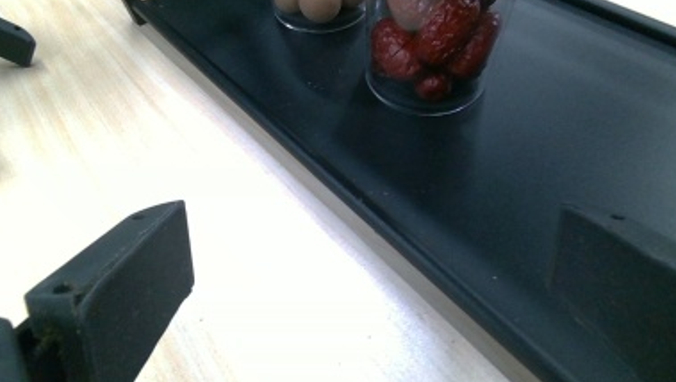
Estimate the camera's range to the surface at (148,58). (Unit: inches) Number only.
9.7
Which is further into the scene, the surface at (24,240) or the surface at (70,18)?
surface at (70,18)
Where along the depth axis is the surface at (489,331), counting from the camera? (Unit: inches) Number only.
5.4
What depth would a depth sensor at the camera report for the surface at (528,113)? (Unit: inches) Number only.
7.6
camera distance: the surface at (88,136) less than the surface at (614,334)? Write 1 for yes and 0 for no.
0
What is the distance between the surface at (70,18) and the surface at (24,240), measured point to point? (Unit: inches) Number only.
7.2
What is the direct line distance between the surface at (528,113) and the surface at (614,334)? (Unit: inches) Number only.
5.6
